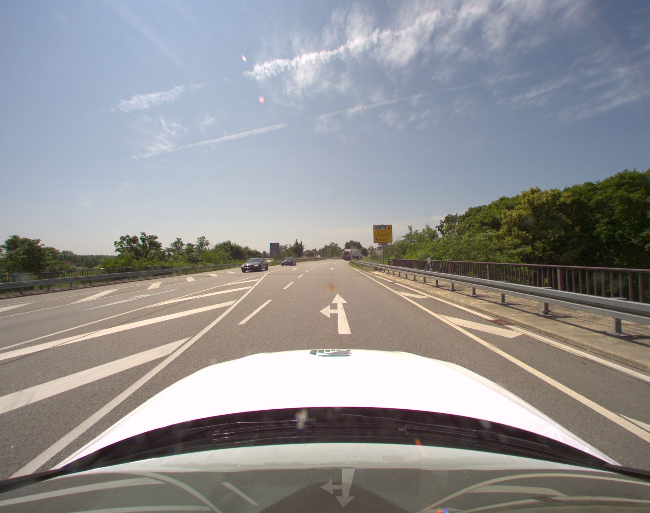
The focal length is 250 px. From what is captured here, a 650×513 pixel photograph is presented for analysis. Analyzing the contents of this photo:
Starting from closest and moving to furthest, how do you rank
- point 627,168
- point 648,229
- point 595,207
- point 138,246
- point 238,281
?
point 238,281 → point 648,229 → point 627,168 → point 595,207 → point 138,246

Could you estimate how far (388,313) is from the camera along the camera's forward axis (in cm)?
637

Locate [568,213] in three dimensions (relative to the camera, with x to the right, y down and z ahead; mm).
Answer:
(25189, -4365, 25906)

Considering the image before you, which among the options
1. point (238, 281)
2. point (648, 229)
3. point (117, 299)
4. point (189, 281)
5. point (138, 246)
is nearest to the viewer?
point (117, 299)

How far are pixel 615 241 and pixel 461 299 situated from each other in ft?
93.6

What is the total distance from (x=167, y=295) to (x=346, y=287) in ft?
24.6

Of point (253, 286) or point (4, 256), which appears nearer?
point (253, 286)

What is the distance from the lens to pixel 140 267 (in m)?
28.4

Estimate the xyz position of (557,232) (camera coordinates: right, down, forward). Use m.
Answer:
(23.62, -2.35, 25.44)

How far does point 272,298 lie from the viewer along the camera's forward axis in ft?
29.6

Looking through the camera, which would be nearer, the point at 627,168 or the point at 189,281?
the point at 189,281

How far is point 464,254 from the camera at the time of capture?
1774cm

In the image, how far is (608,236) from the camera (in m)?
23.5

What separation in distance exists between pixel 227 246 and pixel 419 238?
5120 cm

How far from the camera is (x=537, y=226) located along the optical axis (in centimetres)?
2718

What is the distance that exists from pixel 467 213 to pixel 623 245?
39.5m

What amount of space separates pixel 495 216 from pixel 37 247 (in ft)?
207

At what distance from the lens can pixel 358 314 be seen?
6321 mm

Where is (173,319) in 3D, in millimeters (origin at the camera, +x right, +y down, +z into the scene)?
(-3701, 1513, 6203)

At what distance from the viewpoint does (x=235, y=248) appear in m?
67.4

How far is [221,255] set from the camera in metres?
45.8

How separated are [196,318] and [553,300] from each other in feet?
25.8

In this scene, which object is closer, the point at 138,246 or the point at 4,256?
the point at 138,246
